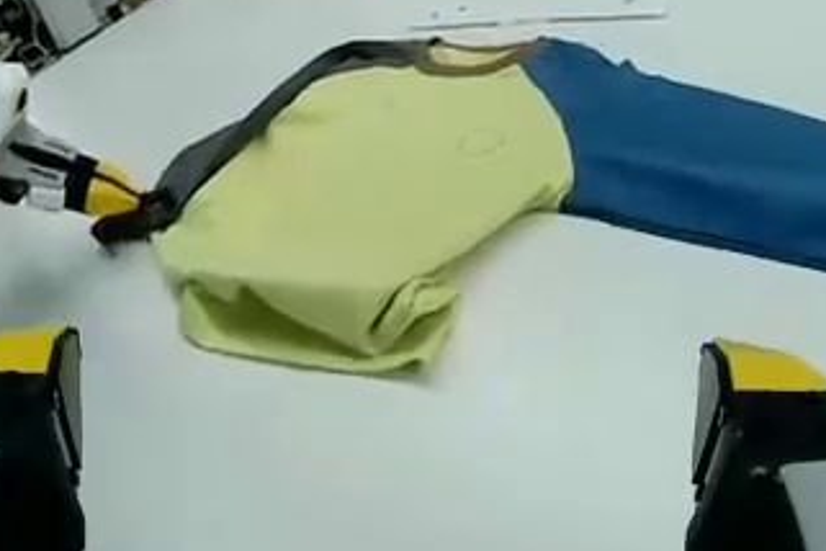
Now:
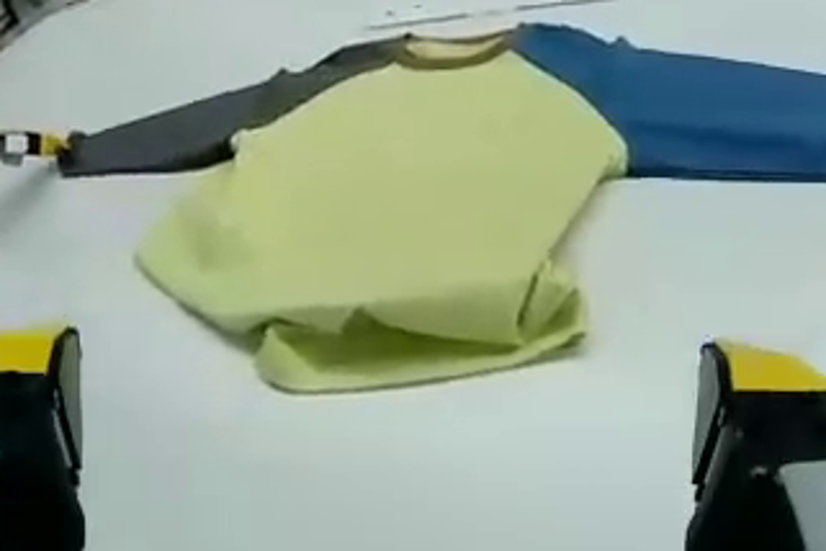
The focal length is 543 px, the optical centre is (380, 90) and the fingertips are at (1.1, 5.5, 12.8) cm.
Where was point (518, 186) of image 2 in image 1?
[447, 201]
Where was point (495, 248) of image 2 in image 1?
[382, 255]
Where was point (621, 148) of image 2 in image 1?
[567, 179]
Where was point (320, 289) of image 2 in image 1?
[235, 262]
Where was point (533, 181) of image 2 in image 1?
[464, 199]
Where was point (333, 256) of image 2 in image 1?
[263, 237]
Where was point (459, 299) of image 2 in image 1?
[326, 295]
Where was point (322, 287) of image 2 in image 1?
[239, 260]
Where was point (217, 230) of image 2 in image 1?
[198, 202]
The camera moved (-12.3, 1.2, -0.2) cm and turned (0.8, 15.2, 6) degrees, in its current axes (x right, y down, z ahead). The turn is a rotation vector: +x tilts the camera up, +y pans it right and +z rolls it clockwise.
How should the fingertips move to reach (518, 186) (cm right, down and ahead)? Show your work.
In image 1: (447, 201)
Lens distortion: small
Without the rotation = (447, 201) rotated by (-0.8, -15.2, -6) degrees = (314, 209)
Parallax in x = 314 − 518 = -204 px
Pixels from centre = 314 − 380 = -66 px
Depth = (focal length × move right − pixels from centre × move ahead) ÷ parallax = (543 × (-12.3) − (-66) × (-0.2)) ÷ (-204) = (-6678.9 − 13.2) ÷ (-204) = -6692.1 ÷ (-204) = 32.8 cm
Right of the camera ≈ 8.6 cm
Down from the camera ≈ 6.0 cm
Offset = (right, down, depth) − fingertips = (8.6, 6.0, 32.8) − (1.1, 5.5, 12.8) = (7.5, 0.5, 20.0) cm
Is that point where the fingertips would close? no
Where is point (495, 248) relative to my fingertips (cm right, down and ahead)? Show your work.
In image 1: (382, 255)
Lens distortion: small
Without the rotation = (382, 255) rotated by (-0.8, -15.2, -6) degrees = (253, 275)
Parallax in x = 253 − 495 = -242 px
Pixels from centre = 253 − 380 = -127 px
Depth = (focal length × move right − pixels from centre × move ahead) ÷ parallax = (543 × (-12.3) − (-127) × (-0.2)) ÷ (-242) = (-6678.9 − 25.4) ÷ (-242) = -6704.3 ÷ (-242) = 27.7 cm
Right of the camera ≈ 6.1 cm
Down from the camera ≈ 8.4 cm
Offset = (right, down, depth) − fingertips = (6.1, 8.4, 27.7) − (1.1, 5.5, 12.8) = (5.0, 2.9, 14.9) cm
Is that point where the fingertips would close? no
